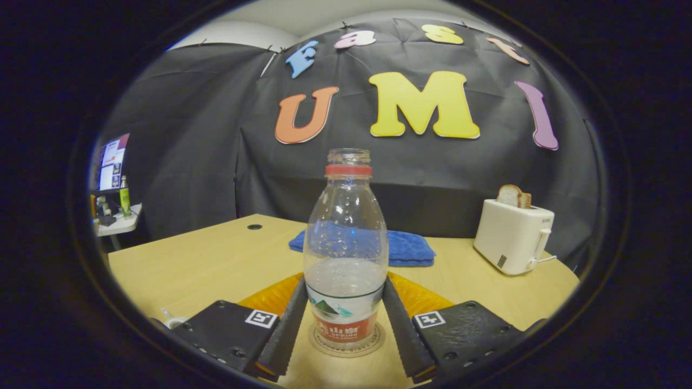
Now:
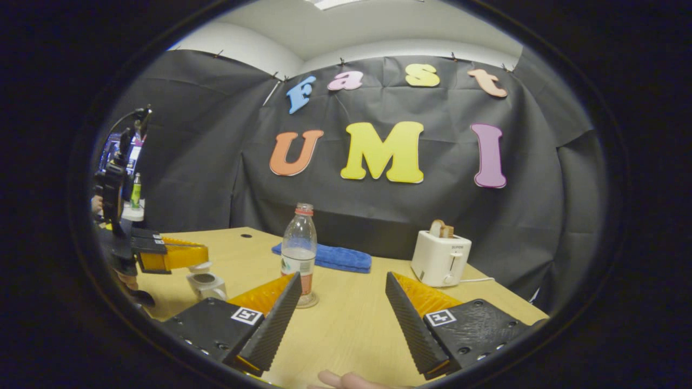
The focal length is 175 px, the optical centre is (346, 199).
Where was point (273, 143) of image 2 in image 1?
[277, 110]
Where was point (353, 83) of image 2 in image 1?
[365, 39]
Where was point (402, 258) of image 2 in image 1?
[460, 236]
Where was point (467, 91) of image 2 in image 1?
[493, 53]
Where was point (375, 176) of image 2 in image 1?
[418, 131]
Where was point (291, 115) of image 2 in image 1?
[295, 79]
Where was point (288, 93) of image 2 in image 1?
[288, 60]
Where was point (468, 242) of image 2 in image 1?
[551, 213]
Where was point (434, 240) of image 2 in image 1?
[522, 212]
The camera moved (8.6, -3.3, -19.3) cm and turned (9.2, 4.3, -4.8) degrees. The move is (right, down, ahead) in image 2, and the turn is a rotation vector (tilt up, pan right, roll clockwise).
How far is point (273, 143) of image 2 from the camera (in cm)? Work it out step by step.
In image 1: (277, 110)
Lens distortion: too large to triangulate
Depth by eye ≈ 106.2 cm
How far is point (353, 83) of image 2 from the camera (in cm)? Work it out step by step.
In image 1: (365, 39)
Lens distortion: too large to triangulate
Depth by eye ≈ 89.5 cm
